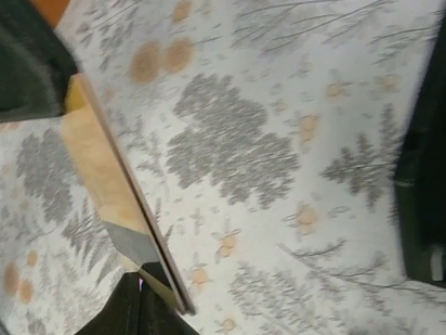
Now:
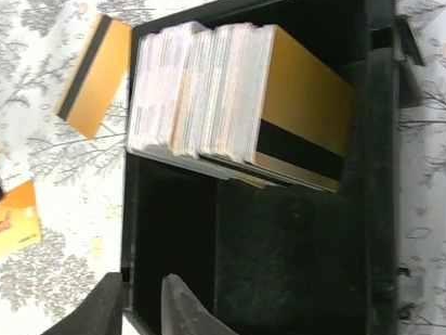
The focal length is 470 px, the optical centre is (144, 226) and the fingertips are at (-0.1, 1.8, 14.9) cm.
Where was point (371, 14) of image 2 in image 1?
out of view
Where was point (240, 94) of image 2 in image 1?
out of view
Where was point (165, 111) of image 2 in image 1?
out of view
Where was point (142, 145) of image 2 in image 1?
out of view
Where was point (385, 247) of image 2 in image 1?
out of view
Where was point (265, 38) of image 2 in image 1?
out of view
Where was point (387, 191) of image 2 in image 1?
out of view
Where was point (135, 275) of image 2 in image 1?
[427, 144]
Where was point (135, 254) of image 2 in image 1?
[433, 118]
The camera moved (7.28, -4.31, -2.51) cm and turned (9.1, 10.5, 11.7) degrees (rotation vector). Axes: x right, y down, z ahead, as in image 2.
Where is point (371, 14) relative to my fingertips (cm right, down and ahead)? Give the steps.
Same point in image 1: out of view, so can't triangulate
Depth by eye ≈ 16.7 cm
Right of the camera ≈ 8.2 cm
Down from the camera ≈ -7.6 cm
Offset = (right, down, depth) - fingertips = (8.2, -7.6, 16.7) - (-0.1, 1.8, 14.9) = (8.3, -9.4, 1.8) cm
Between the fingers? no
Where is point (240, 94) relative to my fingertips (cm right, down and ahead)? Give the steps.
Same point in image 1: out of view, so can't triangulate
Depth by eye ≈ 18.6 cm
Right of the camera = (x - centre x) · depth / focal length = (240 - 144) · 18.6 / 470 = 3.8 cm
Down from the camera = (y - centre y) · depth / focal length = (94 - 226) · 18.6 / 470 = -5.2 cm
Offset = (right, down, depth) - fingertips = (3.8, -5.2, 18.6) - (-0.1, 1.8, 14.9) = (3.9, -7.0, 3.7) cm
Between the fingers? no
